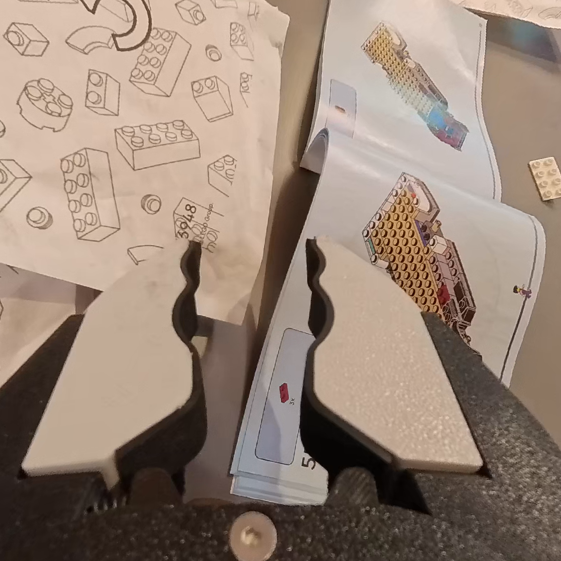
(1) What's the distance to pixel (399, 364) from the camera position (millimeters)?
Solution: about 81 mm
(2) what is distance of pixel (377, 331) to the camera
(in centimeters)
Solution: about 8.9 cm
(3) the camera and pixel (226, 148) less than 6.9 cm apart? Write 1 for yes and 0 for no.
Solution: 0
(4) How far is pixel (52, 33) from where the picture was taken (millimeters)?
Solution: about 121 mm
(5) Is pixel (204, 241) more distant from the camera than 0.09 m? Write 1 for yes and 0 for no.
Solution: 1
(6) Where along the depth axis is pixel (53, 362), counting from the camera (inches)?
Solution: about 3.0 in
